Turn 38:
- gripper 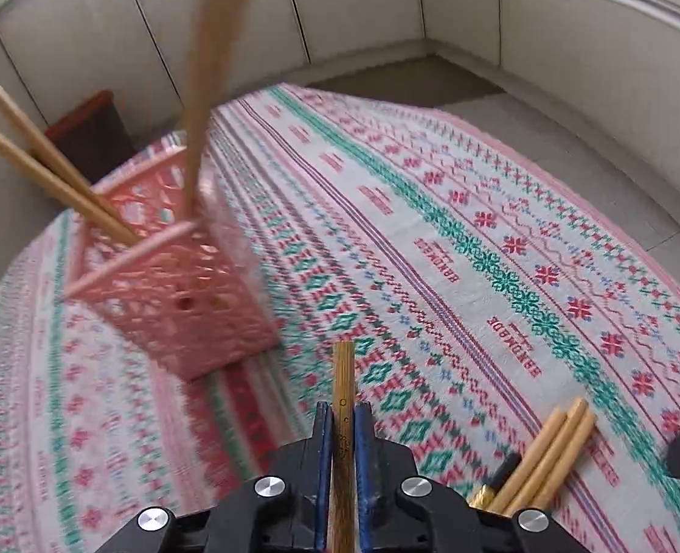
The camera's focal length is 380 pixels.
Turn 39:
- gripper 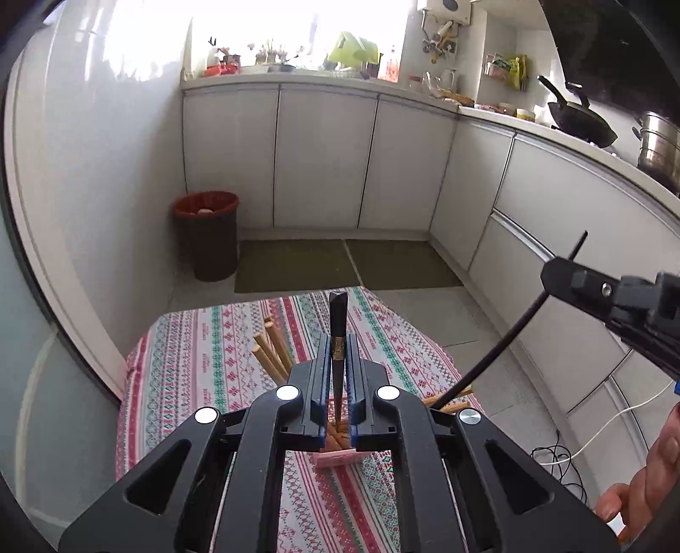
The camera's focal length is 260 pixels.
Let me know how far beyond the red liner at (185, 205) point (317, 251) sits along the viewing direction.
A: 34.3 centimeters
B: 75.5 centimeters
A
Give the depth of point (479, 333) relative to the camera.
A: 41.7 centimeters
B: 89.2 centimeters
B
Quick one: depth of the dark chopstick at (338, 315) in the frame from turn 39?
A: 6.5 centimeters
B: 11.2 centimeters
B
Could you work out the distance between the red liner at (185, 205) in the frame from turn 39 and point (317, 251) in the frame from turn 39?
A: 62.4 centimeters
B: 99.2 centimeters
A
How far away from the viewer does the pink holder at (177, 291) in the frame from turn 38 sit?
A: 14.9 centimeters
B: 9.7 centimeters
A
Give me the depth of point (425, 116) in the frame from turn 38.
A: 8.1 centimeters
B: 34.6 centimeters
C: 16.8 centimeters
B
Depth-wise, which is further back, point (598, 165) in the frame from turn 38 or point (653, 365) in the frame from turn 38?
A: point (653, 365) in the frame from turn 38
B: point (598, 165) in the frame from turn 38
B
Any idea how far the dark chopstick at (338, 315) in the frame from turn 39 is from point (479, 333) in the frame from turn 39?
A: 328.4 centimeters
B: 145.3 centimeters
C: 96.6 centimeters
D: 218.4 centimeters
C
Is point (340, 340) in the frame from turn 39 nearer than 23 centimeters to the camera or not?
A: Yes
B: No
A
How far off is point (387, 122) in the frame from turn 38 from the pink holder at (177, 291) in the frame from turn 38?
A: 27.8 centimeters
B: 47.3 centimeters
A
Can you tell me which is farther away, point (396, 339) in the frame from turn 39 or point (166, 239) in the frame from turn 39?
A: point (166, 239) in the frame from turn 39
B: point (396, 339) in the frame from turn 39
A
